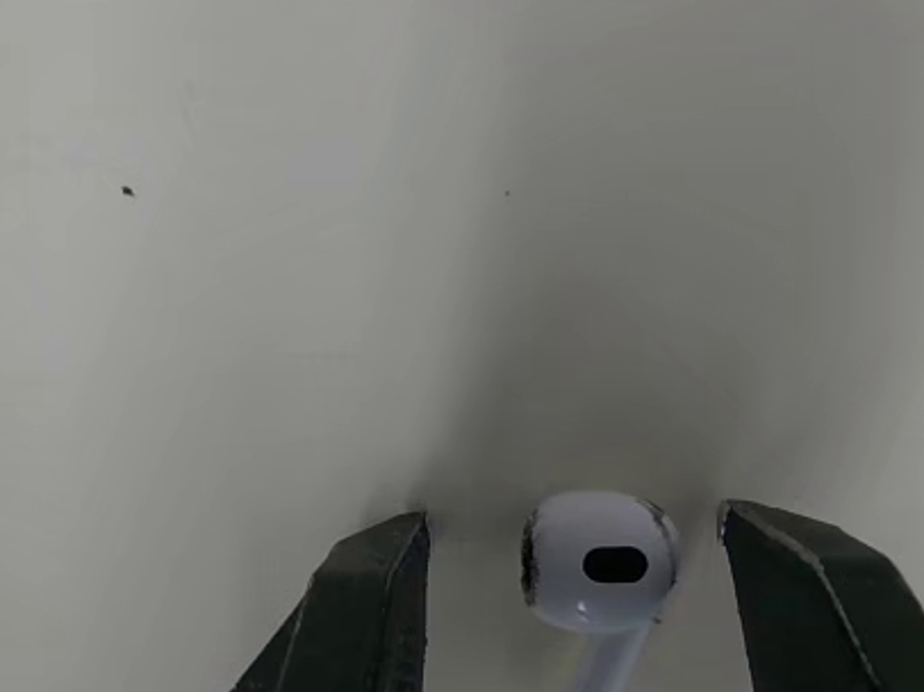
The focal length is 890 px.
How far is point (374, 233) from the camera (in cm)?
8.6
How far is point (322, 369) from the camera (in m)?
0.092
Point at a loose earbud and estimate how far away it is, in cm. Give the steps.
Location: (599, 570)
Endpoints: (535, 613), (661, 613)
Apparent size = 661 - 535 = 126 px
True size ≈ 1.3 cm
Distance from the camera = focal length × true size / apparent size = 890 × 1.3 / 126 = 9.2 cm
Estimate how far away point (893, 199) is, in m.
0.086
